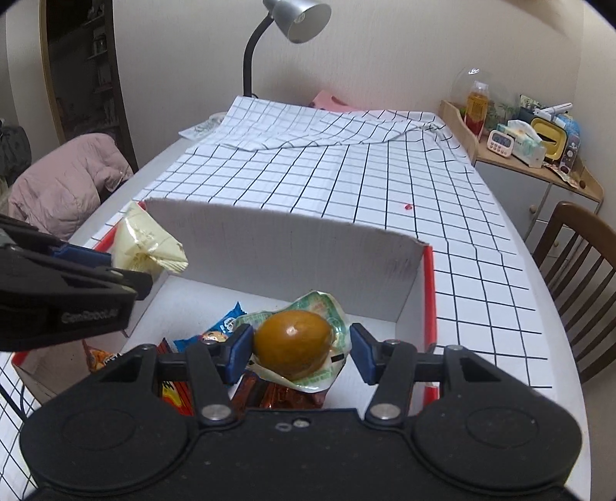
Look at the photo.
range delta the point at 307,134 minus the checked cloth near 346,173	134 millimeters
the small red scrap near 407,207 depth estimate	443 millimeters
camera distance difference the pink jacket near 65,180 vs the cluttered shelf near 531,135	117 millimeters
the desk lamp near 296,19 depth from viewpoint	482 millimeters
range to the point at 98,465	32 millimeters
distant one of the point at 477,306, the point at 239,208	the point at 477,306
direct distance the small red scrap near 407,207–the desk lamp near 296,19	502 millimeters
